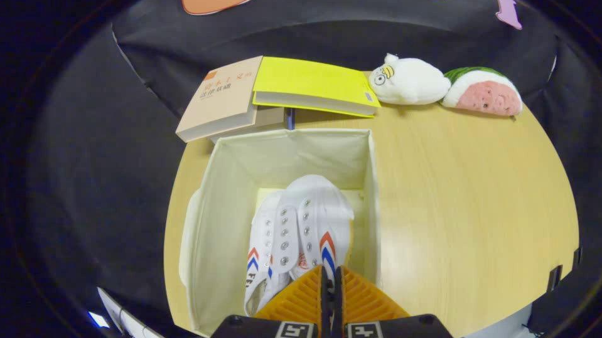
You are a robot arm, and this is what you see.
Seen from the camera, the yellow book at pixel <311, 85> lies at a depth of 14.5 in.
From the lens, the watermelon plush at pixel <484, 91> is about 11.6 in away.
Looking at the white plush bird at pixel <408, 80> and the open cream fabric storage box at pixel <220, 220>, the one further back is the white plush bird.
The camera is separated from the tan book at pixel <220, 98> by 14.1 in.
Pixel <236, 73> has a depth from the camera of 16.0 in.
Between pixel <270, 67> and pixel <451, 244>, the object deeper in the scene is pixel <270, 67>.
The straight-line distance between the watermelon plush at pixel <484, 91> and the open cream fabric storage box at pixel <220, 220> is 23.9 in.
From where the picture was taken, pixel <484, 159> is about 12.2 in away.
